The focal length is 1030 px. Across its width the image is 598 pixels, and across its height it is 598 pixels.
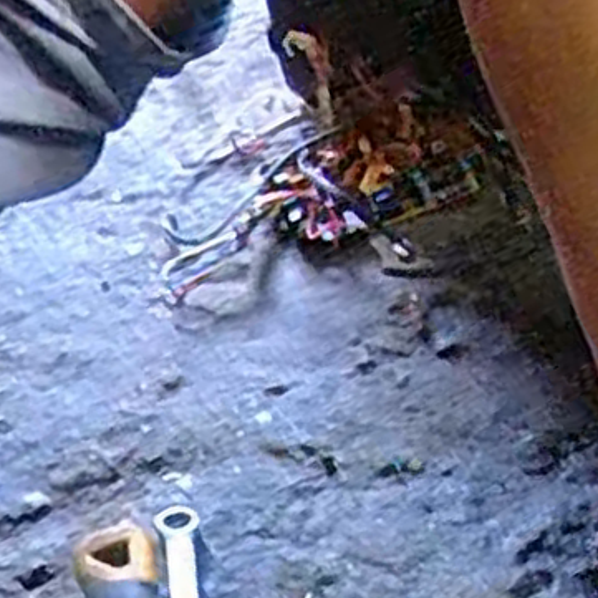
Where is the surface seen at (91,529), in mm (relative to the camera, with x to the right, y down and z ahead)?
(-103, 115, 523)

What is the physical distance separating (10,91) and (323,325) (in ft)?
0.847

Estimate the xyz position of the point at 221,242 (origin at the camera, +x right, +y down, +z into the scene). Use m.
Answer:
(-0.049, -0.035, 0.697)

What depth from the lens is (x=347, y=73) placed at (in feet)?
2.380

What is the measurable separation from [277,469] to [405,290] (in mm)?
165

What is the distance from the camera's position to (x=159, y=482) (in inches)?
21.05

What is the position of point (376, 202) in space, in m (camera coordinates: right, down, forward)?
(0.053, -0.063, 0.703)

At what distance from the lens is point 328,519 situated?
1.627ft

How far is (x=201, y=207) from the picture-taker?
30.40 inches

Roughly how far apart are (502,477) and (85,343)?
0.277 metres

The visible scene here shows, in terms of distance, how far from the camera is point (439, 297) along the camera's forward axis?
62.5 cm

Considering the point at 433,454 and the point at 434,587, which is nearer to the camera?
the point at 434,587

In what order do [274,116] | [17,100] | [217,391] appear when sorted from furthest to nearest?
[274,116] → [217,391] → [17,100]

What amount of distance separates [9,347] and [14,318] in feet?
0.099

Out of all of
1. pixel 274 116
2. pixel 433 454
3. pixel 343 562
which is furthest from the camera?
pixel 274 116

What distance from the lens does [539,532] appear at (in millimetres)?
465

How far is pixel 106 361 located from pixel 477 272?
8.93 inches

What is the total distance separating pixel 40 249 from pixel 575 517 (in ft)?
1.432

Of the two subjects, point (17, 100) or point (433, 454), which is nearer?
point (17, 100)

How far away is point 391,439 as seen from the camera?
53.6 cm

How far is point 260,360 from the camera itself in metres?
0.602

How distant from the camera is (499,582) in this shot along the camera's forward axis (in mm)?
445
